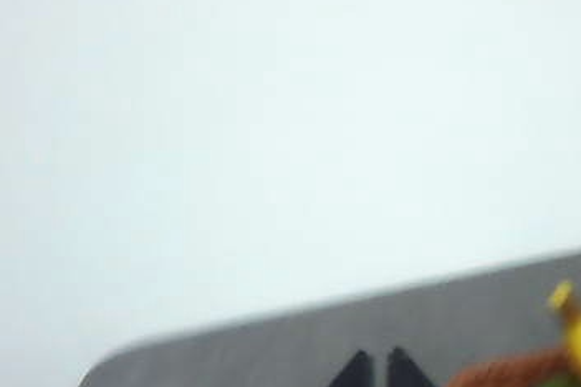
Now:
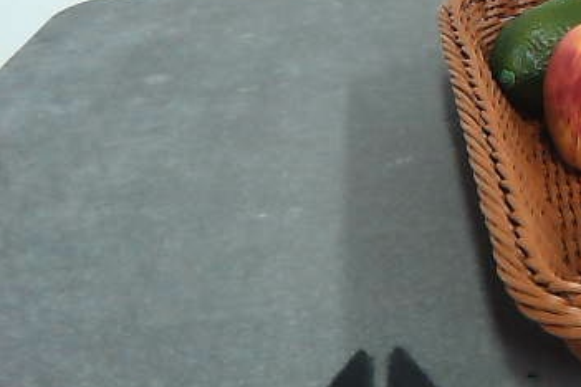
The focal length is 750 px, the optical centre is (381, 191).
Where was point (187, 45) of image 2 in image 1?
out of view
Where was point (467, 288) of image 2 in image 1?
out of view
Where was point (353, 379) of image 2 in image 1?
on the gripper
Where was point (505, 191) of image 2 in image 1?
out of view
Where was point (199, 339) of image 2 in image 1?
out of view
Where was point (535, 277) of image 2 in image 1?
out of view
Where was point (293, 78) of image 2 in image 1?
out of view
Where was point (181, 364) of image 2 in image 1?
out of view
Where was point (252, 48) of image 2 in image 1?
out of view
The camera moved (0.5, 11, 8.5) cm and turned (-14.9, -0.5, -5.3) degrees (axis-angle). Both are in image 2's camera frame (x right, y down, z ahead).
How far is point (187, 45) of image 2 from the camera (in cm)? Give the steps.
In image 1: out of view, so can't triangulate
Depth ≈ 57.9 cm
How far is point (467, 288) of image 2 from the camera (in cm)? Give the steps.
In image 1: out of view, so can't triangulate
Depth ≈ 31.0 cm
